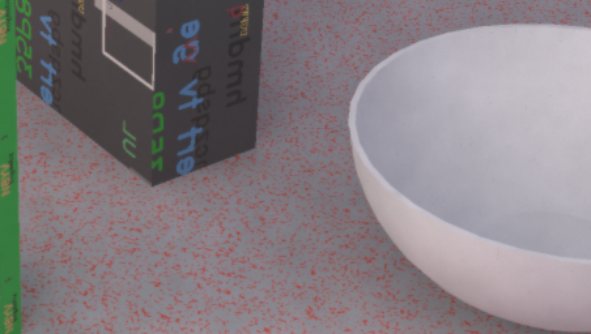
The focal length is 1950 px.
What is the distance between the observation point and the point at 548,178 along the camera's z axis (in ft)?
3.10

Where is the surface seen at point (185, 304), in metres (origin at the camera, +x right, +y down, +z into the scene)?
(-0.049, 0.061, 0.860)

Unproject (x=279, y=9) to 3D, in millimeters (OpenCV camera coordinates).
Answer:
(-9, -88, 1094)

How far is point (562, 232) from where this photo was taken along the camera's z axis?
0.92m

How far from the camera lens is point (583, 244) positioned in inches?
35.86

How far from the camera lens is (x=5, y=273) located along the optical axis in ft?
2.65

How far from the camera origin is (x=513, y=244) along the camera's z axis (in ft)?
2.98

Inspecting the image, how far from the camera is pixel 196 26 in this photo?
2.967ft

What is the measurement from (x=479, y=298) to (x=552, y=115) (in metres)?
0.16

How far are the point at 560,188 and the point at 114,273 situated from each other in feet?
0.73

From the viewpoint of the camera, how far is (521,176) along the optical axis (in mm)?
943

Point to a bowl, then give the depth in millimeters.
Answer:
[561,172], 945 millimeters

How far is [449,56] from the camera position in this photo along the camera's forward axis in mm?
932
